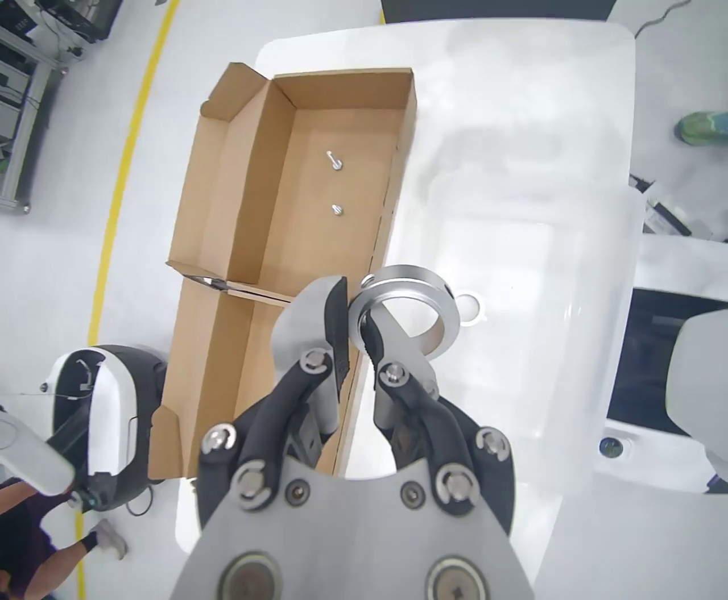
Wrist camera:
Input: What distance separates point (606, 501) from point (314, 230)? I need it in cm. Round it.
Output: I get 122 cm.
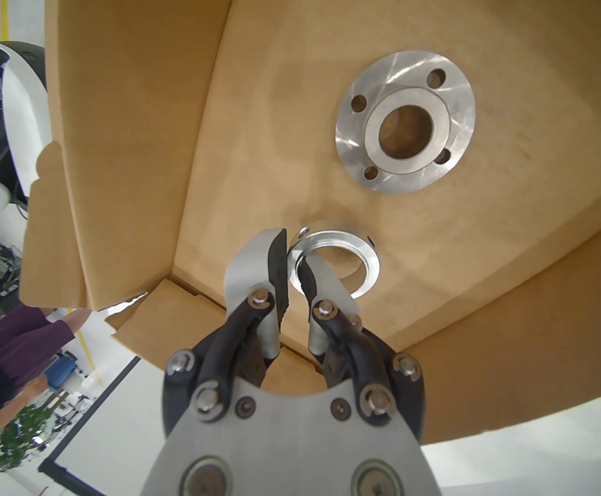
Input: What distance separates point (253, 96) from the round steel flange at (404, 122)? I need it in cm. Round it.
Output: I get 7 cm.
